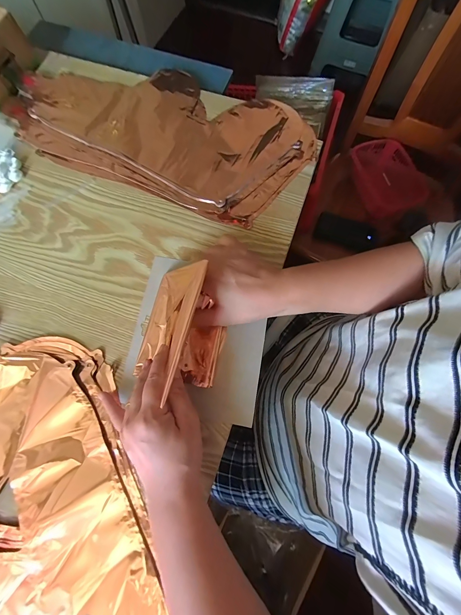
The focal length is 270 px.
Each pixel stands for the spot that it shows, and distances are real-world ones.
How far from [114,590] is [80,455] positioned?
133mm

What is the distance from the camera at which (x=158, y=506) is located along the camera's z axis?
235 mm

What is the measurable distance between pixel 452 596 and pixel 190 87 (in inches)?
25.51

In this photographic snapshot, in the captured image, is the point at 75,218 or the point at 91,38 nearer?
the point at 75,218

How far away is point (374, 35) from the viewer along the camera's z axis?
71.46 inches

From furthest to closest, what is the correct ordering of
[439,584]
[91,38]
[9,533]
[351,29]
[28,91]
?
[351,29], [91,38], [28,91], [9,533], [439,584]

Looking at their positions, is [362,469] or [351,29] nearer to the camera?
[362,469]

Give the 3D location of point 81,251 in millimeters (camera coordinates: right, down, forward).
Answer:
(-209, -79, 381)

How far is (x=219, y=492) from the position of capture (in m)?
0.492

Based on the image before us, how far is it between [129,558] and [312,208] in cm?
73.2

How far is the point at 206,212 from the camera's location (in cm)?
39.2

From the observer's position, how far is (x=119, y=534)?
285 millimetres

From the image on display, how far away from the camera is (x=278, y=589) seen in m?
0.657

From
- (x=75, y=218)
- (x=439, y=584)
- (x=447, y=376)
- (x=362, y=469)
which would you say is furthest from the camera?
(x=75, y=218)

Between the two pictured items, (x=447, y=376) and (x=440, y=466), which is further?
(x=447, y=376)

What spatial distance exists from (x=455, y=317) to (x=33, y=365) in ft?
1.454

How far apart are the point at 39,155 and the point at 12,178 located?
0.058 metres

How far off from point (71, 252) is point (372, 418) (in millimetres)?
413

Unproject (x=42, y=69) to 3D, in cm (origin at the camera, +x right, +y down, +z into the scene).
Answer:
(-33.0, -41.8, 47.5)

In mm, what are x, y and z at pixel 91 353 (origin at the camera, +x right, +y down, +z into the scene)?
(-174, 58, 339)

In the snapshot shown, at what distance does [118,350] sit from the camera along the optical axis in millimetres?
342

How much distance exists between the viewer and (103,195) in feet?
1.334

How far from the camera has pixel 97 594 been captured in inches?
10.70
